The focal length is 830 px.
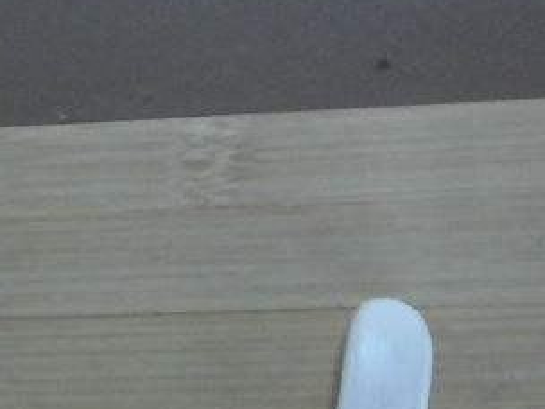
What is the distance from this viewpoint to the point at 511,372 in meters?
0.180

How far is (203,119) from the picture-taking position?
0.591 feet

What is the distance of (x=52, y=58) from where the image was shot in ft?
0.642

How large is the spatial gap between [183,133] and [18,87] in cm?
4.7

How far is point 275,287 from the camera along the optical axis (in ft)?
0.593

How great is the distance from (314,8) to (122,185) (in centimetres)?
6.1

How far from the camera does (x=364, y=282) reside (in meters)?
0.180

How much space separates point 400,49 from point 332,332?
2.62 inches

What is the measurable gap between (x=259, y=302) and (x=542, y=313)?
0.059m

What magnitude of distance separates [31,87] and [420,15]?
0.307 ft

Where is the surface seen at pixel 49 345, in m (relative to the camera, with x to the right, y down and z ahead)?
(-0.050, 0.031, 0.183)

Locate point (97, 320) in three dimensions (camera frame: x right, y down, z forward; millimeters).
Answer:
(-39, 26, 182)

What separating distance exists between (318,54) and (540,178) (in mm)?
56

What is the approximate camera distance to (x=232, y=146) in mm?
179

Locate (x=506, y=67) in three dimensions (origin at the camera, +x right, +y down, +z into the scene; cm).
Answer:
(5.3, -3.1, 19.1)

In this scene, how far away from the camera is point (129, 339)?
182 mm

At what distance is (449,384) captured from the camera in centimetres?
18.0

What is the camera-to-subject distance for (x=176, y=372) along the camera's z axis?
0.182 m
